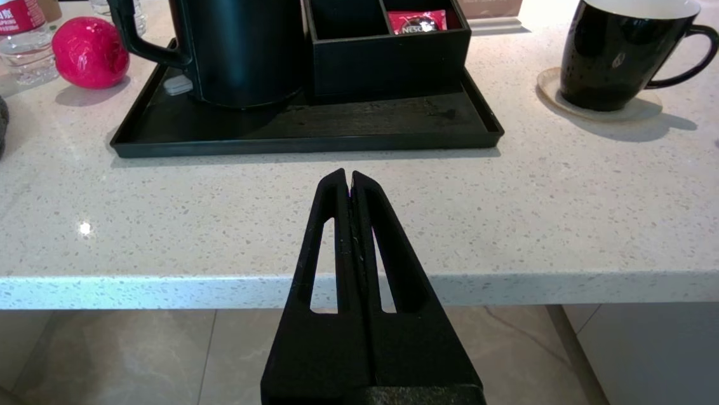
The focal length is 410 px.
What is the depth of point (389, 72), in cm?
43.9
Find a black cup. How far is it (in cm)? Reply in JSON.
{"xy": [632, 21], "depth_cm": 34.5}
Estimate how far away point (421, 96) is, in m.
0.441
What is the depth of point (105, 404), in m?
1.057
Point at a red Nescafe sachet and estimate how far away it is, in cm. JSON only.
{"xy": [409, 21], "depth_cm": 46.4}
